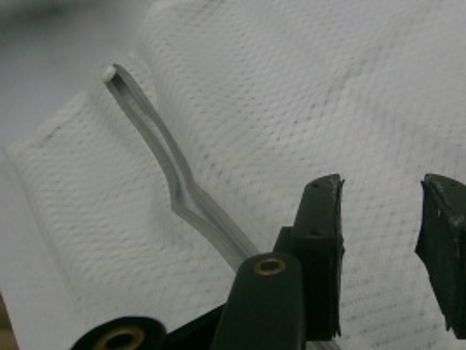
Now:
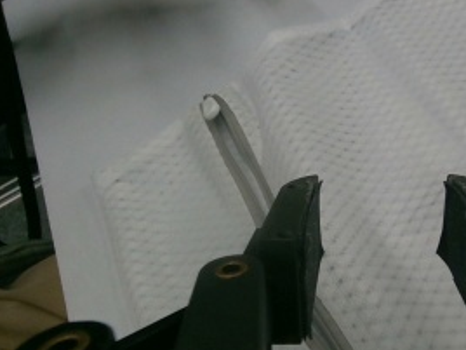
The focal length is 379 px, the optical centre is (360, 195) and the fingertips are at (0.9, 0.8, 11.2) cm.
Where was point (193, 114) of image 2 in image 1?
[96, 83]
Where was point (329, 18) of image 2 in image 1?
out of view
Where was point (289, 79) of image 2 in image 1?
[180, 41]
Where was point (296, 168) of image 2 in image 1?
[196, 119]
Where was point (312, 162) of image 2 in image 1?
[212, 115]
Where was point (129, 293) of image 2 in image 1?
[51, 245]
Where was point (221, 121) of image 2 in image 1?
[120, 83]
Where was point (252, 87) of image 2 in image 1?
[146, 52]
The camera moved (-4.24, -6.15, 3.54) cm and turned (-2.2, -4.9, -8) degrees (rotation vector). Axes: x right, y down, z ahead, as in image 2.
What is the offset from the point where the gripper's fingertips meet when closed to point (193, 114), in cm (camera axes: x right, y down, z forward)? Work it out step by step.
Match in image 1: (96, 83)
Lens distortion: small
Corrected for the turn = (96, 83) rotated by (2.2, 4.9, 8) degrees = (156, 41)
Disparity in y = 41 - 114 = -73 px
Pixels from centre = 41 - 195 = -154 px
Depth = (focal length * move down - pixels from centre * move ahead) / disparity = (379 * (-6.15) - (-154) * 3.54) / (-73) = (-2330.85 - (-545.16)) / (-73) = -1785.69 / (-73) = 24.5 cm
Right of the camera = (x - centre x) * depth / focal length = (193 - 360) * 24.5 / 379 = -10.8 cm
Down from the camera = (y - centre y) * depth / focal length = (114 - 195) * 24.5 / 379 = -5.2 cm
Offset = (right, down, depth) - fingertips = (-10.8, -5.2, 24.5) - (0.9, 0.8, 11.2) = (-11.7, -6.0, 13.3) cm
Would closing now pinch that exact spot? no
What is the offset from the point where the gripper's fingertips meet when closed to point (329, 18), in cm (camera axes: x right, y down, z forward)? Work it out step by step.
Match in image 1: out of view, so can't triangulate
Depth ≈ 26.6 cm
Right of the camera ≈ -2.2 cm
Down from the camera ≈ -12.6 cm
Offset = (right, down, depth) - fingertips = (-2.2, -12.6, 26.6) - (0.9, 0.8, 11.2) = (-3.1, -13.4, 15.4) cm
Would closing now pinch that exact spot? no
